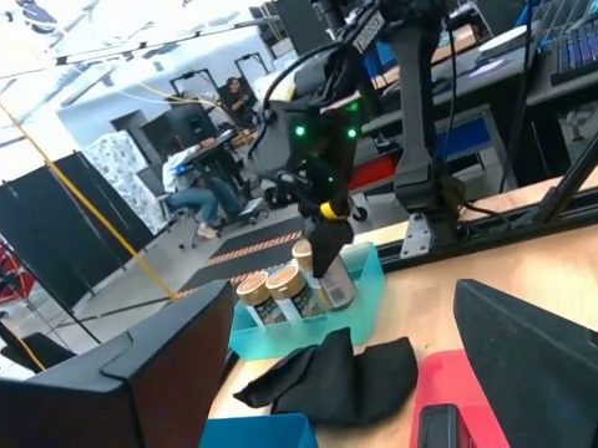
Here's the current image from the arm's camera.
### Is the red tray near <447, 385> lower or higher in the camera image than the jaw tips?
Lower.

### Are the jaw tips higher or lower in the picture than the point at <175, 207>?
Lower.

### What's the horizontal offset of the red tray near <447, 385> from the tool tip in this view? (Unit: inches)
Right by 5.0in.

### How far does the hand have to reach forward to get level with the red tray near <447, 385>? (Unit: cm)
22.9cm.

